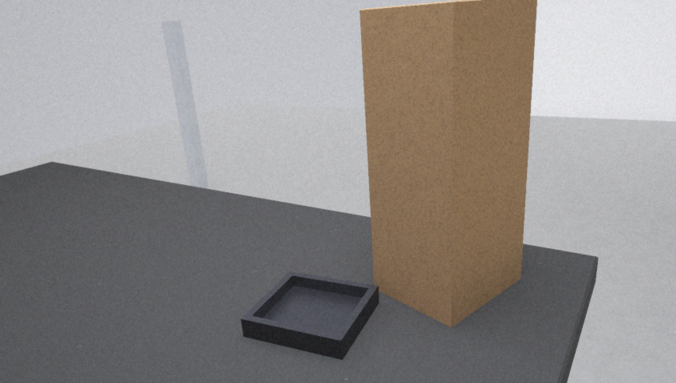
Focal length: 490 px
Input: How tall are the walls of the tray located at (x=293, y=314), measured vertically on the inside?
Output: Approx. 1.0 centimeters.
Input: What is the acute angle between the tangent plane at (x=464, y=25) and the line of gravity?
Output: Approx. 0°.
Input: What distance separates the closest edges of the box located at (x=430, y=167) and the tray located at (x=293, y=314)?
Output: Approx. 1.2 centimeters.
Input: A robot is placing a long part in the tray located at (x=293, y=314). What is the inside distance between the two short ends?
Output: Approx. 7.3 centimeters.
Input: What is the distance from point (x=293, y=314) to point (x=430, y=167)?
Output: Approx. 16.3 centimeters.
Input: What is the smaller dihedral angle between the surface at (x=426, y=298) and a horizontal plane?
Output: Approx. 90°.
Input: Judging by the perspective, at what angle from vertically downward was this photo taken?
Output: Approx. 71°.
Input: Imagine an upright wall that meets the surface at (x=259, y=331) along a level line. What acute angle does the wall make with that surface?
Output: Approx. 0°.
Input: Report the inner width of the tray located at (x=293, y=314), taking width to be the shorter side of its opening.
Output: Approx. 6.5 centimeters.
